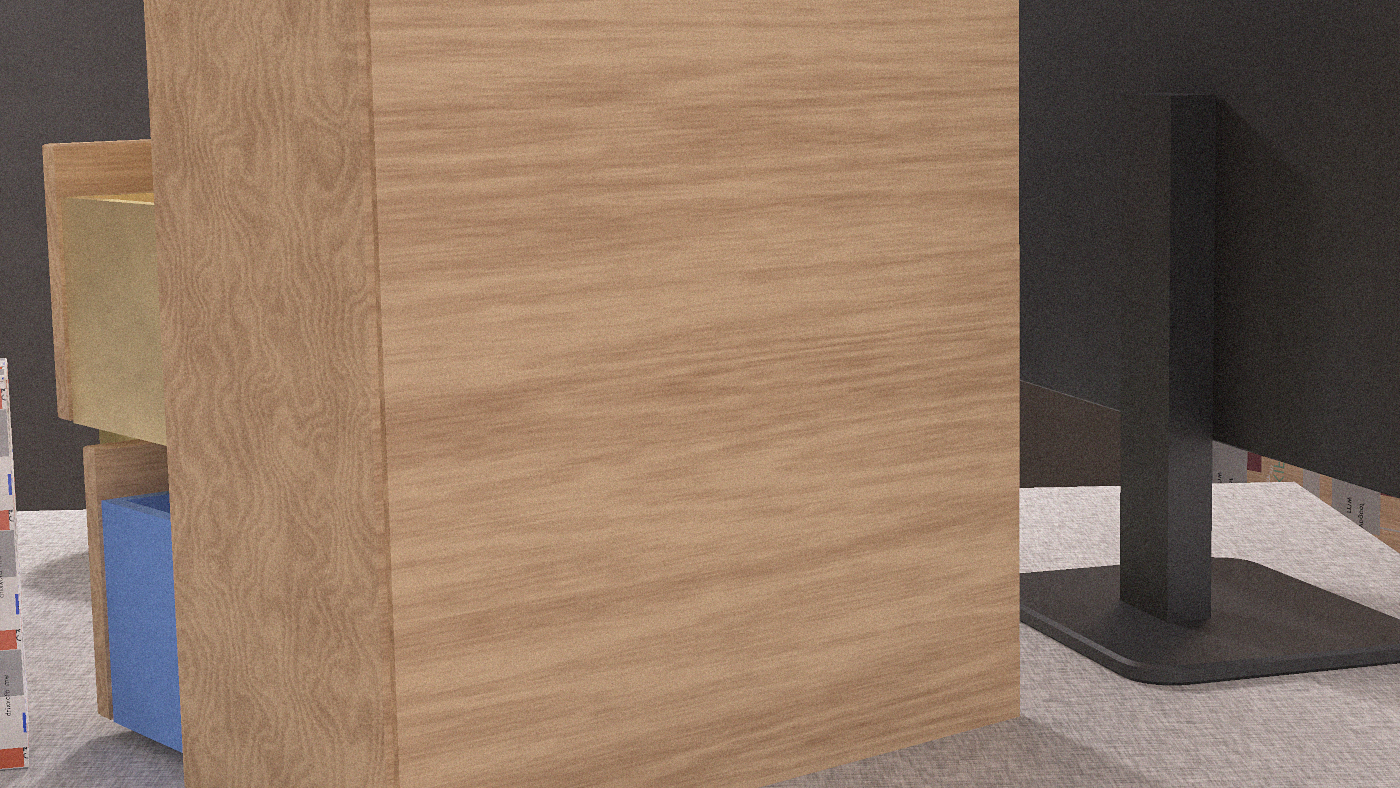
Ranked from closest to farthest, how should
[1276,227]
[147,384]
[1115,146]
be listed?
1. [147,384]
2. [1276,227]
3. [1115,146]

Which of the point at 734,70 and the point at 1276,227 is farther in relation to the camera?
the point at 1276,227

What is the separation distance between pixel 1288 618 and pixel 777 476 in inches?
14.78

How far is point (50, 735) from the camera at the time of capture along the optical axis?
112.4 centimetres

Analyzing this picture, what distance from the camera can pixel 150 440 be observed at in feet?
3.48

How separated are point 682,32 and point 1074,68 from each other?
1.577 feet

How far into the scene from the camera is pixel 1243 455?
4.85 m

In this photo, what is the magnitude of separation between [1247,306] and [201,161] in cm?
53.0

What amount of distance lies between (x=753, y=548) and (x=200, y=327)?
24.3 centimetres

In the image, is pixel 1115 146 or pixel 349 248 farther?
pixel 1115 146

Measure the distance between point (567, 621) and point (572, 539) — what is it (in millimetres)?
32

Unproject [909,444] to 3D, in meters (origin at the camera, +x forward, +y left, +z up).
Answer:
(1.061, -0.091, -0.022)

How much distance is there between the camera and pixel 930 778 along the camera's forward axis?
103.2 centimetres

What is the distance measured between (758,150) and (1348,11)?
0.994 ft

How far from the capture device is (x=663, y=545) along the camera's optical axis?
0.98 m

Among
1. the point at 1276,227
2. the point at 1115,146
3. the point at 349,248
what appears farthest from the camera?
the point at 1115,146

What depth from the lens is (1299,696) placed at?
1148 mm

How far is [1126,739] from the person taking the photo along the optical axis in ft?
3.55

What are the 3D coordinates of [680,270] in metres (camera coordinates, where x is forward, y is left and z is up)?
(0.970, 0.008, 0.049)

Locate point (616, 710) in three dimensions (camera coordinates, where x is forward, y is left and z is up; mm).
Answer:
(971, 33, -126)

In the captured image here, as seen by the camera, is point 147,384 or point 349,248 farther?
point 147,384

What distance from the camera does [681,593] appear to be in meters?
0.99

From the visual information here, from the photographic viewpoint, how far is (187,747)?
3.396ft
